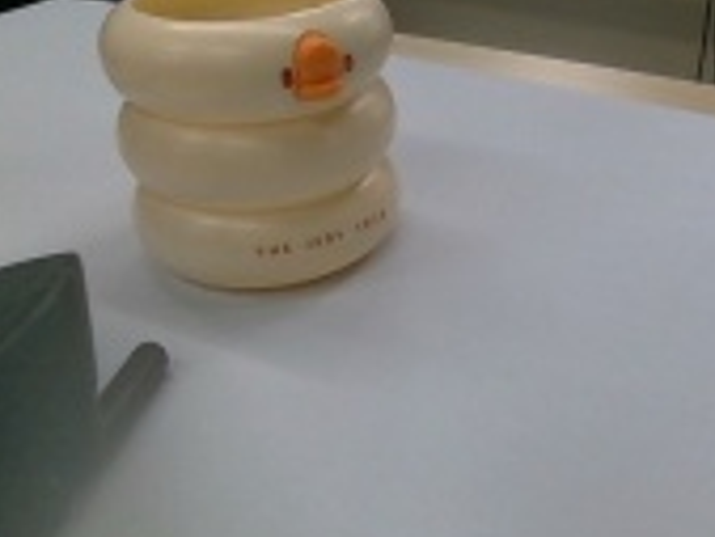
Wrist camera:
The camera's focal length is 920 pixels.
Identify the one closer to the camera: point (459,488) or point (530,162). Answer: Pretty sure it's point (459,488).
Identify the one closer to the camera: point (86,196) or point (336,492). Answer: Pretty sure it's point (336,492).
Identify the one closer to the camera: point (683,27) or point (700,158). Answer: Pretty sure it's point (700,158).
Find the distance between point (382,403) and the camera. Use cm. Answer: Looks like 28.1 centimeters.
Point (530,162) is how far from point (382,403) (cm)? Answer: That's roughly 18.3 centimeters.
